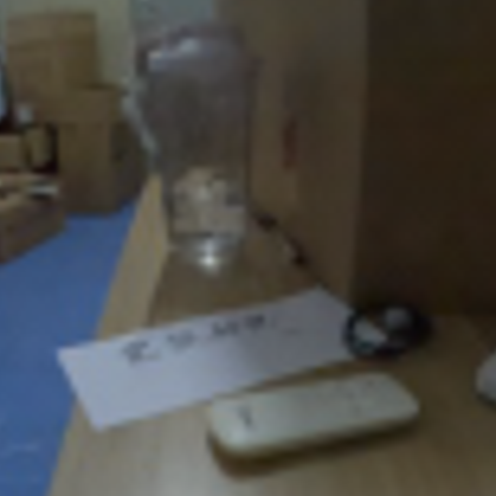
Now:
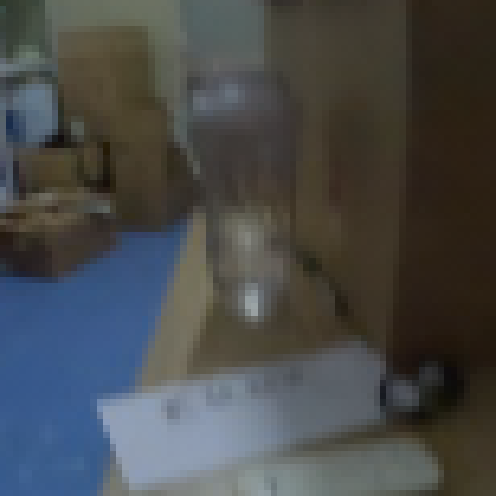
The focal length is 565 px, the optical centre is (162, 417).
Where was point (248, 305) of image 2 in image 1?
[205, 258]
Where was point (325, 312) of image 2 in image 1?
[284, 263]
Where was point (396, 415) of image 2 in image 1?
[363, 353]
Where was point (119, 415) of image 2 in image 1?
[80, 360]
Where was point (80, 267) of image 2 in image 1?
[27, 251]
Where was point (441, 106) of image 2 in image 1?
[401, 52]
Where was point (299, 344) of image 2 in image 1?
[261, 292]
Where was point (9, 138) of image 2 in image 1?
out of view
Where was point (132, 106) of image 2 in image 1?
[78, 89]
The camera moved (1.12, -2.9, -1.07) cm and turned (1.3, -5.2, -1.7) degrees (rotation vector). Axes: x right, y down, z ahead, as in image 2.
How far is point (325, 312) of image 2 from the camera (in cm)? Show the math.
Match in image 1: (284, 263)
Lens distortion: too large to triangulate
Estimated depth ≈ 49.7 cm
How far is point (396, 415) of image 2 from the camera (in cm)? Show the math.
Match in image 1: (363, 353)
Lens distortion: too large to triangulate
Estimated depth ≈ 35.9 cm
